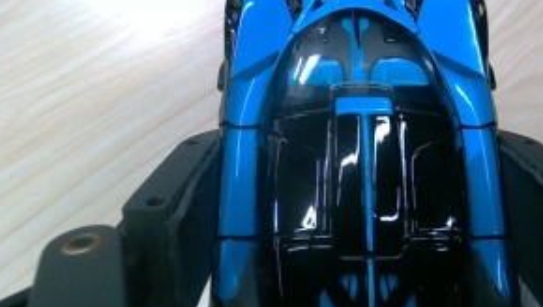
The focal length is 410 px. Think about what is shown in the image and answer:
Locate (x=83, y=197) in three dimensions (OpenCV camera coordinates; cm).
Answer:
(-8.7, 2.0, 20.2)

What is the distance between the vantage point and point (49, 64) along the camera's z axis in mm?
235

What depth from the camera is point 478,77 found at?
80 millimetres

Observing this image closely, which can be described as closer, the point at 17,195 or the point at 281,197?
the point at 281,197

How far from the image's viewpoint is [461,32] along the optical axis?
0.08 m

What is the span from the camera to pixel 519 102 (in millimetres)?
222

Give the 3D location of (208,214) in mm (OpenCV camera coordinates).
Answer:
(-12, 12, 80)

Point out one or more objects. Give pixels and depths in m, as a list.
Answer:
- toy car (360, 139): 0.078 m

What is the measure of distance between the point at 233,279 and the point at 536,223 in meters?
0.06

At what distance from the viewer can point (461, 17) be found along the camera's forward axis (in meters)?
0.08

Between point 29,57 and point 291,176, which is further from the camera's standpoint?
point 29,57

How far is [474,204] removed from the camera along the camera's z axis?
0.247ft

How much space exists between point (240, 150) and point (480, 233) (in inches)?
1.96

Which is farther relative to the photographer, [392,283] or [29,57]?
[29,57]

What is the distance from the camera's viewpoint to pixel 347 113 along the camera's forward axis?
3.14 inches

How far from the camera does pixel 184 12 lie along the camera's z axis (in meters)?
0.25
